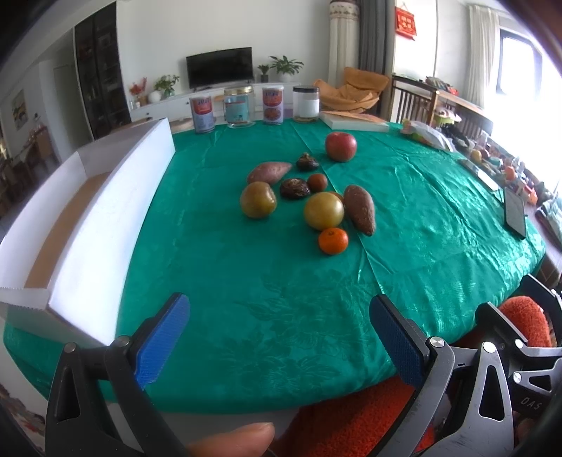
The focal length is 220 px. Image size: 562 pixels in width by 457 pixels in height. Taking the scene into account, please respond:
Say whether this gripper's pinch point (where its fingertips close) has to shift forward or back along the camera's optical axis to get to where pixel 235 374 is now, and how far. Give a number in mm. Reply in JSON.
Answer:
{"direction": "forward", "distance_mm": 27}

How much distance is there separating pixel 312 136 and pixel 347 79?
7.471ft

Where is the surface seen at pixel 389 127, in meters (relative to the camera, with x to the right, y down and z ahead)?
(0.392, -0.373, 0.631)

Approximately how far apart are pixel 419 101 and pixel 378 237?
7.368ft

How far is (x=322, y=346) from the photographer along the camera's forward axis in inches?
6.87

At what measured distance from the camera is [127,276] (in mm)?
225

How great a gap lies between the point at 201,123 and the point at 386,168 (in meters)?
0.513

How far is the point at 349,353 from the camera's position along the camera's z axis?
0.549ft

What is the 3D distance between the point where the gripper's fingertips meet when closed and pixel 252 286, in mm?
98

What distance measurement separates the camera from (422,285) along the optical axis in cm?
21.1

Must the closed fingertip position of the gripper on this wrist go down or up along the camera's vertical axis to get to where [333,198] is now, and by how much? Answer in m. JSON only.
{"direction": "up", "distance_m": 0.076}

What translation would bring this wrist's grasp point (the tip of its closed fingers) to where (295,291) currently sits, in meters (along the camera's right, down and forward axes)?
(0.018, 0.025, 0.087)

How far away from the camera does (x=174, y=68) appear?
6.587 ft

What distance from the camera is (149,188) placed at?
32.7cm

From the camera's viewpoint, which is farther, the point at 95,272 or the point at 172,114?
the point at 172,114

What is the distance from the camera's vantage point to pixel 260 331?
187 mm

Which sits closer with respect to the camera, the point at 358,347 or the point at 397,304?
the point at 358,347

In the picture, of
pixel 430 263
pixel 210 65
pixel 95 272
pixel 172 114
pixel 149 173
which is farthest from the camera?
pixel 172 114

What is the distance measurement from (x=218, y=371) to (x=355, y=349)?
0.126 m

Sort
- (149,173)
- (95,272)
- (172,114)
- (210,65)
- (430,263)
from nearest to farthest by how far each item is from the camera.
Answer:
1. (95,272)
2. (430,263)
3. (149,173)
4. (210,65)
5. (172,114)

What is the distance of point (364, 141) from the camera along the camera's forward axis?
1.671ft

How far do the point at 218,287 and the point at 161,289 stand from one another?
0.070 m

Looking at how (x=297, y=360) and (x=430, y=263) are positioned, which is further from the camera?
(x=430, y=263)

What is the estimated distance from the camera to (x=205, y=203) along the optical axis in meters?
0.325

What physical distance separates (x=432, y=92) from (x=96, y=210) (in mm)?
2380

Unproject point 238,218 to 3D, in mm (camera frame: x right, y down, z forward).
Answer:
(-56, -21, 299)

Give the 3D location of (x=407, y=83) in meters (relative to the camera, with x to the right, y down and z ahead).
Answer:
(1.400, -1.617, 1.621)
